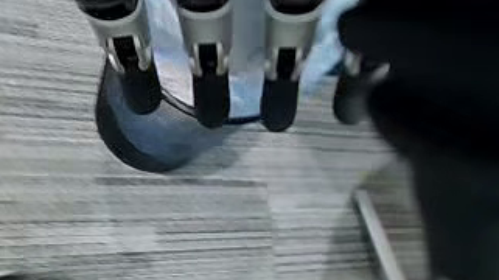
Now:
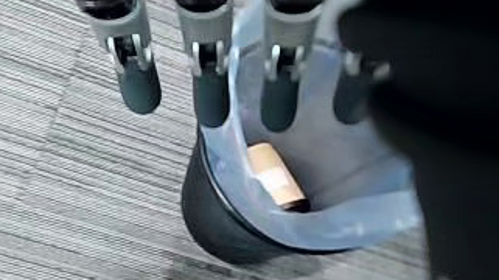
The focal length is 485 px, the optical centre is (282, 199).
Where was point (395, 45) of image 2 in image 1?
on the gripper
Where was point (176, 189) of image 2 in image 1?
[88, 117]
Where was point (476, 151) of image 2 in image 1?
on the gripper
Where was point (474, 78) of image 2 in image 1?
on the gripper
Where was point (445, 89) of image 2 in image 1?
on the gripper
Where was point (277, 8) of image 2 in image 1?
on the gripper
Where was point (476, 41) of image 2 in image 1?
on the gripper
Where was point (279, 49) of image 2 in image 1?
on the gripper
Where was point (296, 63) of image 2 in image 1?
on the gripper
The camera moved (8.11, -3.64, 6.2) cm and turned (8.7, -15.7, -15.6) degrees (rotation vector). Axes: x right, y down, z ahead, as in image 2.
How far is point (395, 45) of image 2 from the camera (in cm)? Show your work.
Match in image 1: it moves with the camera, so can't triangulate
Depth: about 6.5 cm
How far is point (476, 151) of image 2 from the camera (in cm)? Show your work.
Match in image 1: it moves with the camera, so can't triangulate
Depth: about 6.0 cm
